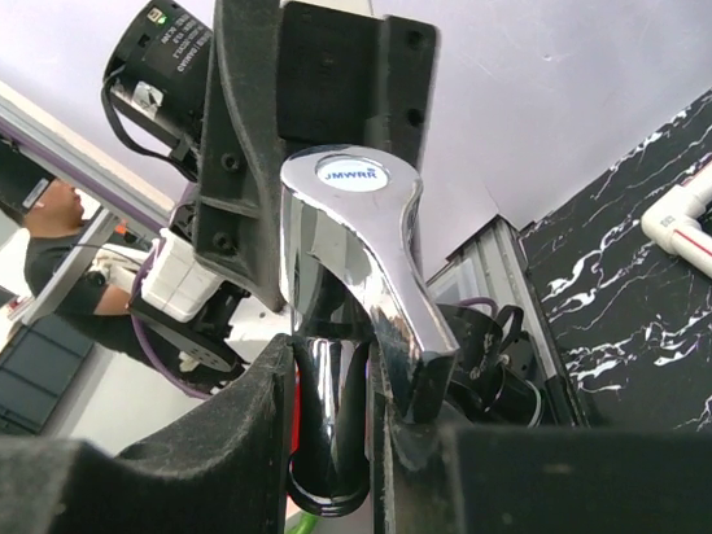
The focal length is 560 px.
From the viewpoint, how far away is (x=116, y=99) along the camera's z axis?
296mm

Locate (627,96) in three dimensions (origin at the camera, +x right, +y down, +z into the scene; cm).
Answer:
(31.4, -19.8, 64.9)

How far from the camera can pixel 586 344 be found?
50.2cm

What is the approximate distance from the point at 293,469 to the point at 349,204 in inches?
2.45

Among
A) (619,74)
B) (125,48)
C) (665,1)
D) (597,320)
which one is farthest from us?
(619,74)

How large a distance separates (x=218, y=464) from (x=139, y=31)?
251 millimetres

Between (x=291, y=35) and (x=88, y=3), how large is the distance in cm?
52.8

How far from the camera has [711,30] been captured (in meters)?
0.604

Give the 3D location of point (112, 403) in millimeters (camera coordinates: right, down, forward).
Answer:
(-1019, 572, 2338)

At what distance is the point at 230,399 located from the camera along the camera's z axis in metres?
0.097

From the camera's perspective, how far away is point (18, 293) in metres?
2.692

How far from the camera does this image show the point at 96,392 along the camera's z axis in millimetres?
2334

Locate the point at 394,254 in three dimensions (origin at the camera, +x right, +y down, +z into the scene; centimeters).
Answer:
(0.7, -0.2, 9.6)

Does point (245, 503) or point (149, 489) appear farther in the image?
point (245, 503)

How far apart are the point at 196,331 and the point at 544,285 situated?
0.363m

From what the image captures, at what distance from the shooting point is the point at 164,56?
0.872 feet

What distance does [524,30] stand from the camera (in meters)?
0.614

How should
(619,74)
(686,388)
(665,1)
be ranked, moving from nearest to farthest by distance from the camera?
1. (686,388)
2. (665,1)
3. (619,74)

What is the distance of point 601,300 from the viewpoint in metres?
0.522

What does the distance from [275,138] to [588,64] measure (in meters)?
0.567

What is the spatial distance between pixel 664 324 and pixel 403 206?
423 mm

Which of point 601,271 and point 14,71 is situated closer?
point 601,271

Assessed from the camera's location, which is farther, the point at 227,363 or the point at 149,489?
the point at 227,363
